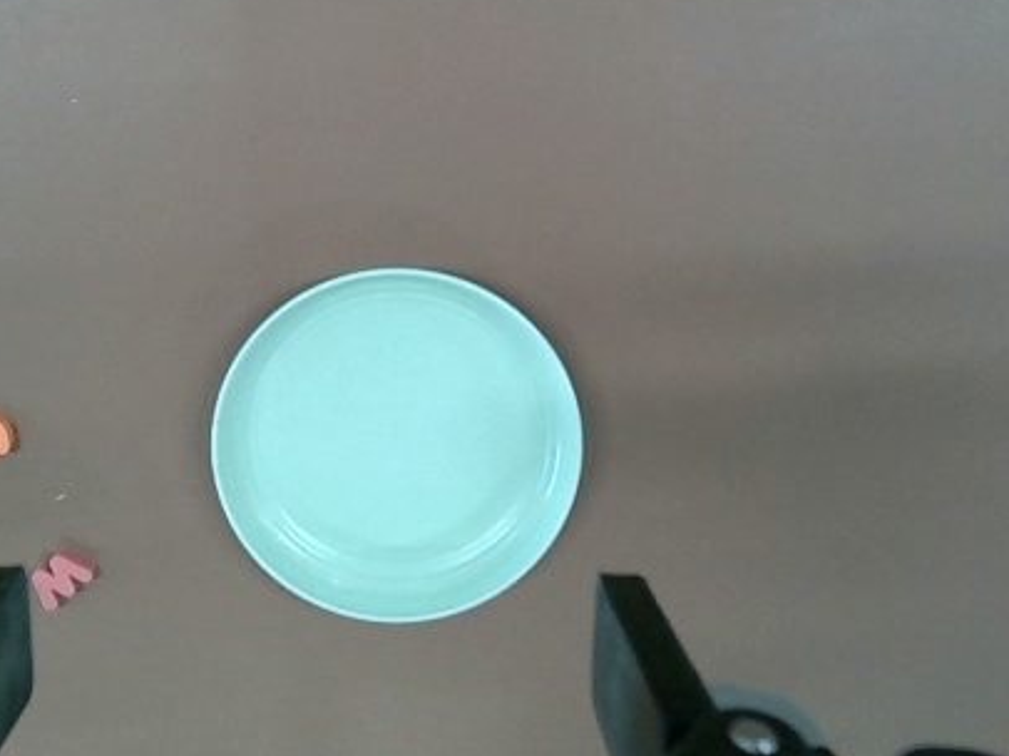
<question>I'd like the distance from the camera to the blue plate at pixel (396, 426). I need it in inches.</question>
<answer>About 21.1 inches.</answer>
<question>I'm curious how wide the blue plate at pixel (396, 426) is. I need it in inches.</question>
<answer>Maybe 7.8 inches.</answer>
